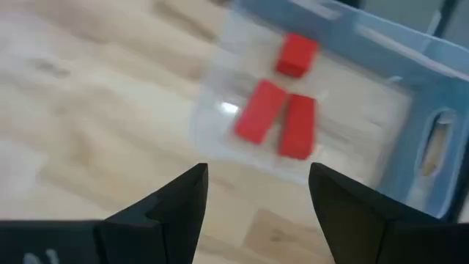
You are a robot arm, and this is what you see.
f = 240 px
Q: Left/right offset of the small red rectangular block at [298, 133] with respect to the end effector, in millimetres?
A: right 48 millimetres
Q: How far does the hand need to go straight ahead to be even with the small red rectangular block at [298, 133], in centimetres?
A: ~12.1 centimetres
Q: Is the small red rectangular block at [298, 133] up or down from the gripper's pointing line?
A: down
